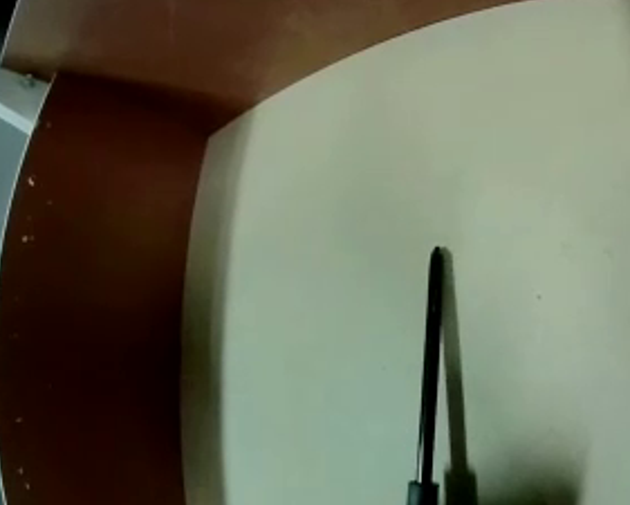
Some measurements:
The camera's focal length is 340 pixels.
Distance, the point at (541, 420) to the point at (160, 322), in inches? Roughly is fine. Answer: 8
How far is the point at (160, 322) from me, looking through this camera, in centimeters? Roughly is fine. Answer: 19
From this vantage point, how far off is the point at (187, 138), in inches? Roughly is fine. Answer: 9
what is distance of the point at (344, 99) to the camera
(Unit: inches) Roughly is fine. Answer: 6
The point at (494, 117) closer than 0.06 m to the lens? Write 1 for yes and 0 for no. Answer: 0
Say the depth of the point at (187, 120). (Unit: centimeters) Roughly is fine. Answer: 22
